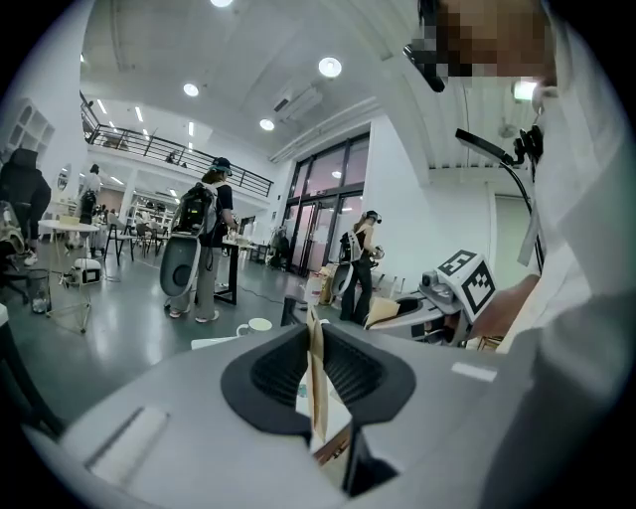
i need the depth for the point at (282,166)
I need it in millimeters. The point at (282,166) sits about 6106 mm away.
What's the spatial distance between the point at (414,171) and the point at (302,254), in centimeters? I get 369.1 cm.
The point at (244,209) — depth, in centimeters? Estimated at 648.5 cm.
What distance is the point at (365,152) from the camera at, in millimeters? That's 3630 mm.
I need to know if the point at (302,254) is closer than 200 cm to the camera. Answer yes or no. No.
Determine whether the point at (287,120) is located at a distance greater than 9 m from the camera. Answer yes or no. No.
